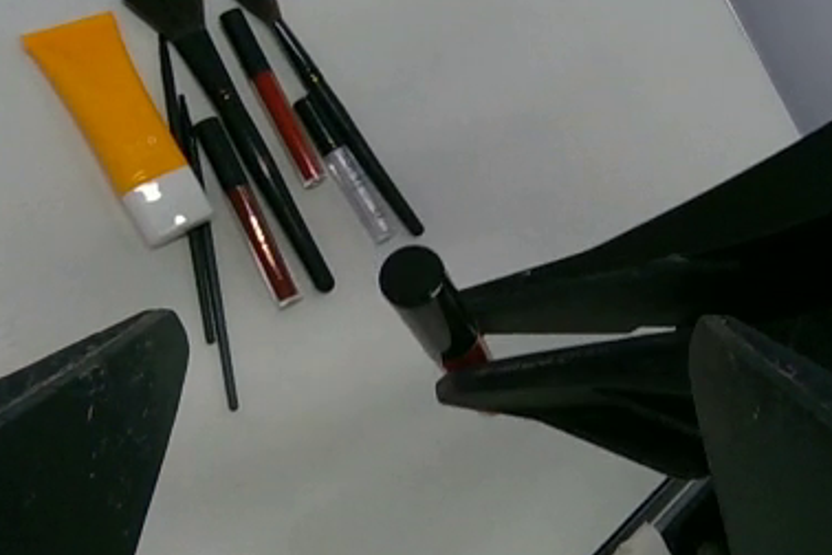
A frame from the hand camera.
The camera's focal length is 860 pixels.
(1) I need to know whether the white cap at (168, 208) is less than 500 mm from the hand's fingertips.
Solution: Yep
